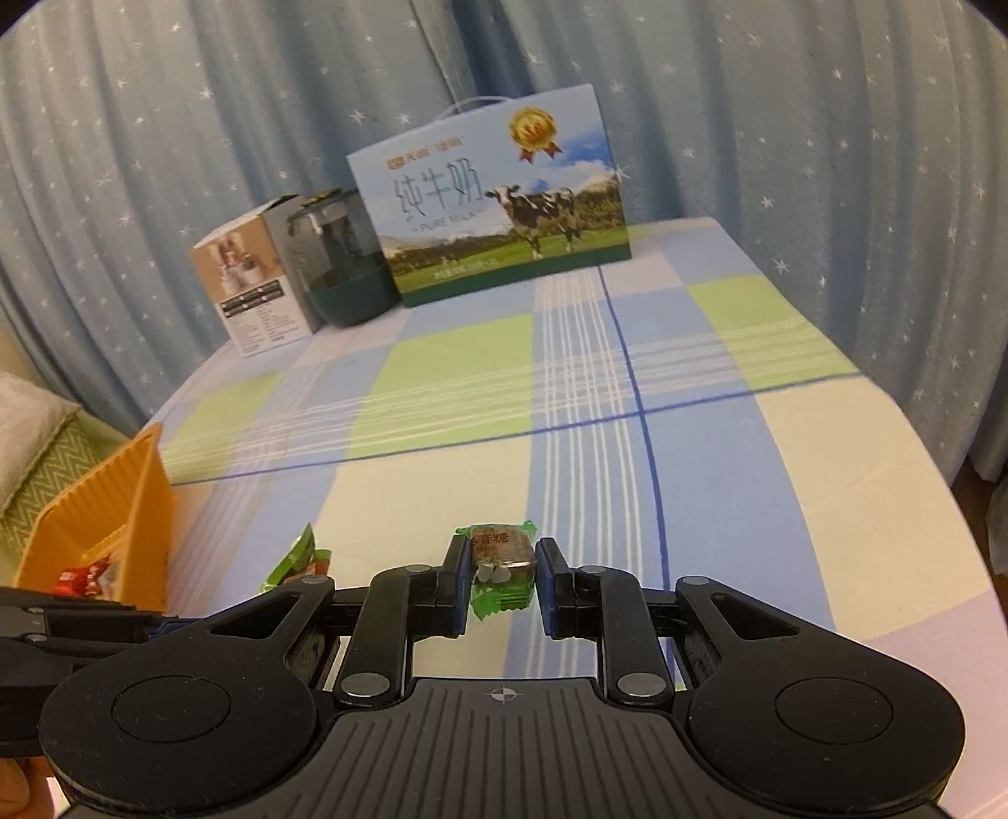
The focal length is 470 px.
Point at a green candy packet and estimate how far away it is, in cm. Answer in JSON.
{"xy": [502, 547], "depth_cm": 14.1}
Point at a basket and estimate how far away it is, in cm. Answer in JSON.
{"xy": [120, 507], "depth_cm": 36.5}
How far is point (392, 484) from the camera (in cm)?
31.3
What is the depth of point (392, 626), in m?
0.073
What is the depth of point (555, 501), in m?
0.262
